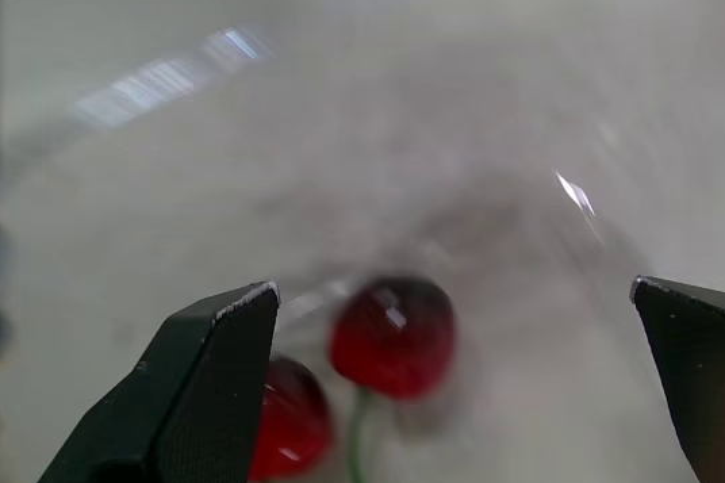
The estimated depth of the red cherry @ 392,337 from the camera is 11.8cm.
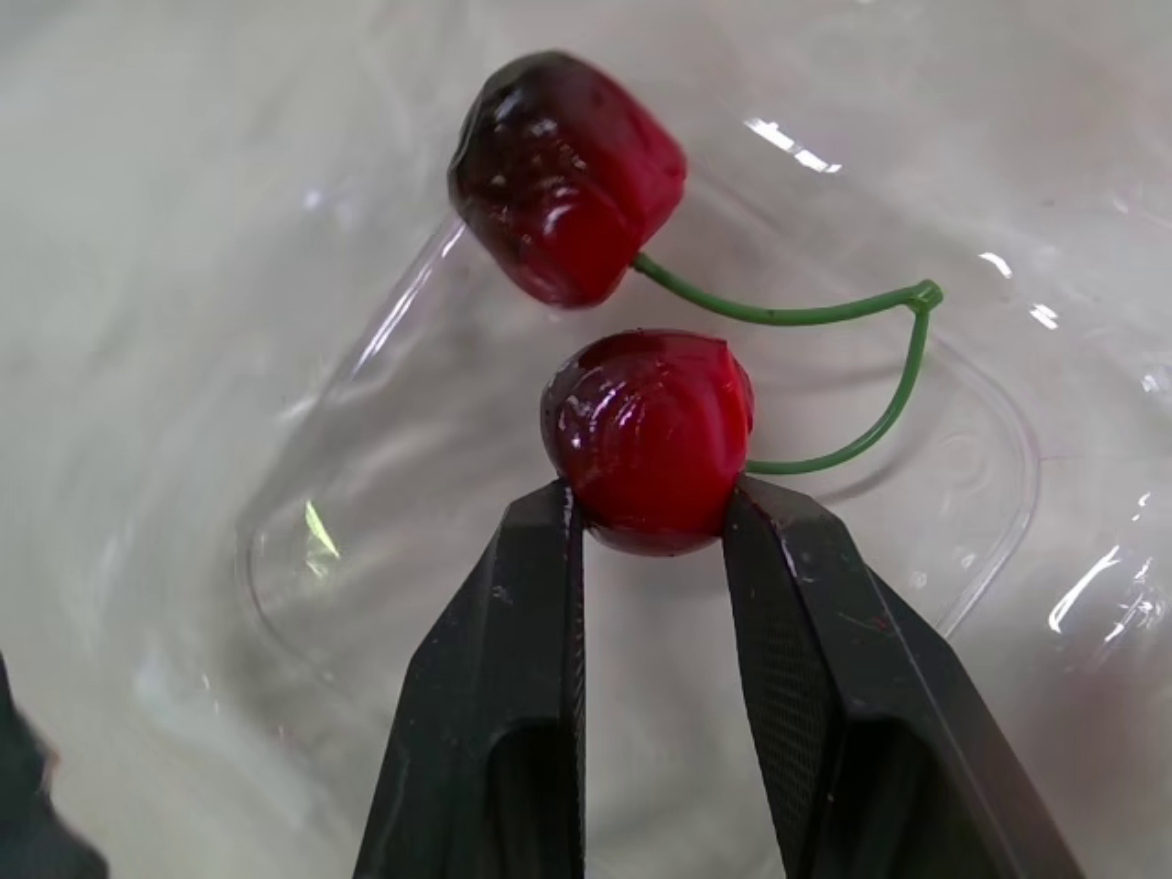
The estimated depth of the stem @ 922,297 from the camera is 10.9cm.
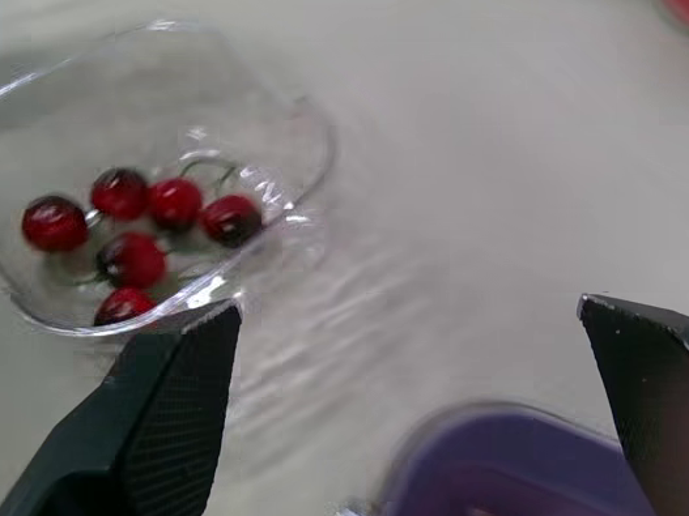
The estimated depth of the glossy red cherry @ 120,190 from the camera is 27.7cm.
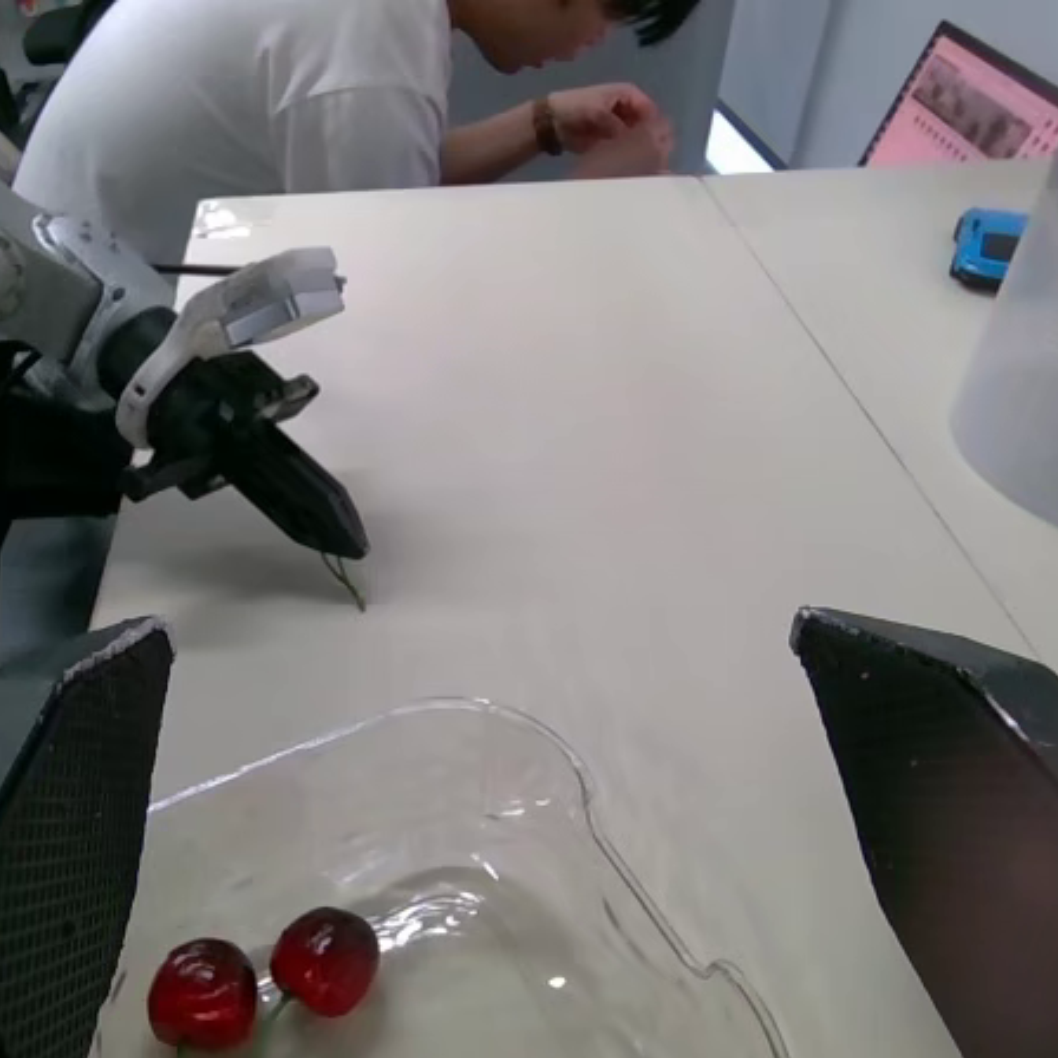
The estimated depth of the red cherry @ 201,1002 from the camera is 25.8cm.
